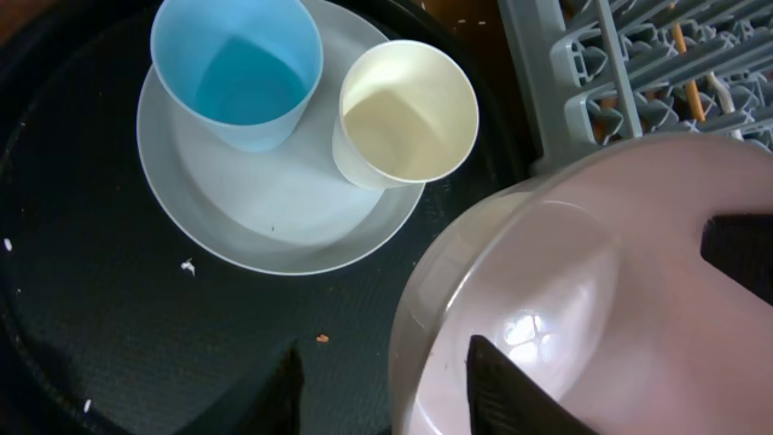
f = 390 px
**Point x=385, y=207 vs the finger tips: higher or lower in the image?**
higher

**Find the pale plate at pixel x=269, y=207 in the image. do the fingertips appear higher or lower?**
lower

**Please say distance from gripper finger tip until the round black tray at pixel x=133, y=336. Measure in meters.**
0.212 meters

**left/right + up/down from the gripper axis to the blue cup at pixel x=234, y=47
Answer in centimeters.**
9.0 centimeters left and 6.1 centimeters up

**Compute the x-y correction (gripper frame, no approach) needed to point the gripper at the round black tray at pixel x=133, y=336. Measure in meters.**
0.154 meters left and 0.097 meters down

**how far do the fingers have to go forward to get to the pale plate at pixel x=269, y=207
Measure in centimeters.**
16.8 centimeters

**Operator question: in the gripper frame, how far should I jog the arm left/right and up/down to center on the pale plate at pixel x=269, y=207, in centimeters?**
7.8 centimeters left and 3.6 centimeters down

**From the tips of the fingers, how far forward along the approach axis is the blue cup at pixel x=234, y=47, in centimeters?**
18.2 centimeters

